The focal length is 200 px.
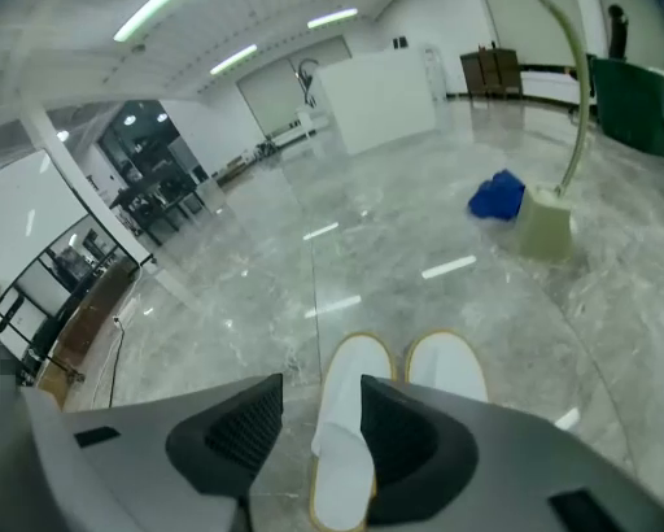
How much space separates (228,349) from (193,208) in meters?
3.473

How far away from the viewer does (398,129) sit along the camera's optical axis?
3.833 feet

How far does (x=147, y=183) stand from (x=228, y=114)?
4.729 metres

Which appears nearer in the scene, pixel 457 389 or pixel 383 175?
pixel 457 389

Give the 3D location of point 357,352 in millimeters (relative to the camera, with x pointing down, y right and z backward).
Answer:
(136, 41, -293)

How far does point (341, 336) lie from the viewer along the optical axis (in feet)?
1.061

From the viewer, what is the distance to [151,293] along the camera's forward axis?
926mm

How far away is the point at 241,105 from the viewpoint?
4.780 meters

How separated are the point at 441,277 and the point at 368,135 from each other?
1210 mm

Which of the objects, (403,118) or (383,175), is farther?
(403,118)

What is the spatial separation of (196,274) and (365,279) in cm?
79.4

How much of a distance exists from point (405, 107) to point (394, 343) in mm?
1466

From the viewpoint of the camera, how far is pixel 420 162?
29.99 inches

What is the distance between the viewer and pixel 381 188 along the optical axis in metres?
0.688

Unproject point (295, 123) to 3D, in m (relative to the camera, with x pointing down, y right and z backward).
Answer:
(-4.471, -1.094, -5.448)

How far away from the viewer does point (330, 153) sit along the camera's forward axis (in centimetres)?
158.5

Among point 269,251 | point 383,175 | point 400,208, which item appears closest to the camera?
point 400,208

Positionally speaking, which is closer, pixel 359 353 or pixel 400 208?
pixel 359 353

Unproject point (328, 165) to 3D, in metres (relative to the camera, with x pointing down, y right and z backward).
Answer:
(-0.671, -0.017, -1.249)

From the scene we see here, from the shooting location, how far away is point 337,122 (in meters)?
1.101

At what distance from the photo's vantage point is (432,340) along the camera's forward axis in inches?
9.29

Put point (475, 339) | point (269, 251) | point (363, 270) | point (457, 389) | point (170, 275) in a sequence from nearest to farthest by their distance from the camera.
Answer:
point (457, 389) → point (475, 339) → point (363, 270) → point (269, 251) → point (170, 275)

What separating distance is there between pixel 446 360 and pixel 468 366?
3.0 centimetres
